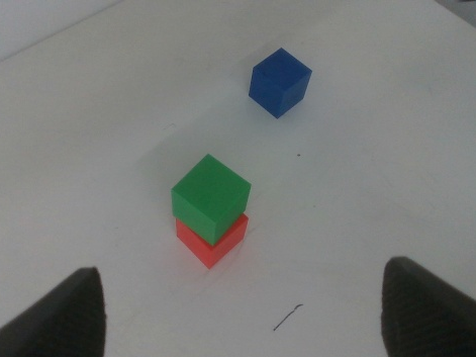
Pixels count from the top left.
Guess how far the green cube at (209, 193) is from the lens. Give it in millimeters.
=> 381mm.
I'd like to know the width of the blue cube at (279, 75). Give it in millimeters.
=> 72mm.
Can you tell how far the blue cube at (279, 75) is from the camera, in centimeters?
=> 55.0cm.
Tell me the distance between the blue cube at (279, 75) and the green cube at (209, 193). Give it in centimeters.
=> 23.1cm.
